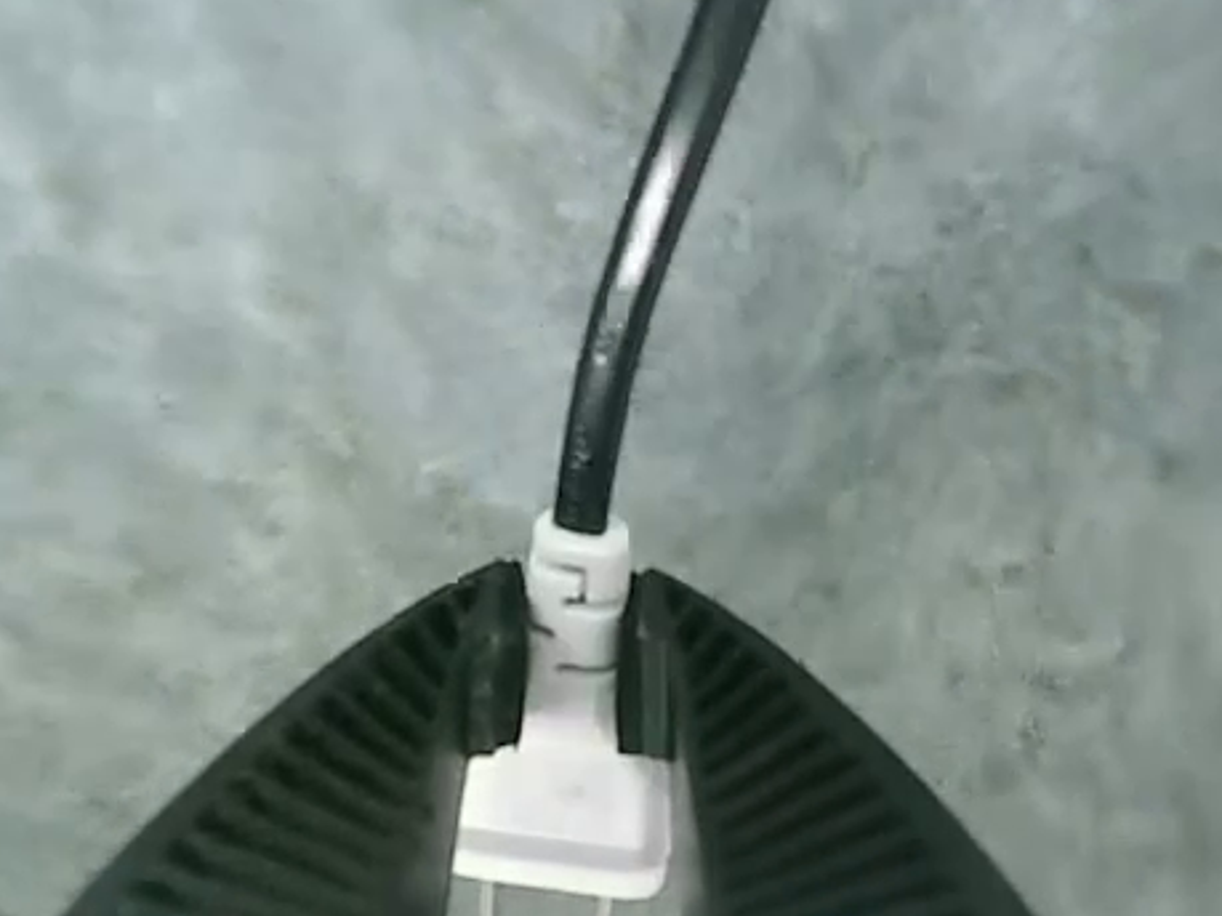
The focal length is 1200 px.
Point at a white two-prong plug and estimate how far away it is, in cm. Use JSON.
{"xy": [565, 813], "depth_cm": 13.1}
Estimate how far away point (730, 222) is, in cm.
15.1
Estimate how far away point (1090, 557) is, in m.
0.172
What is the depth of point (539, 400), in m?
0.162
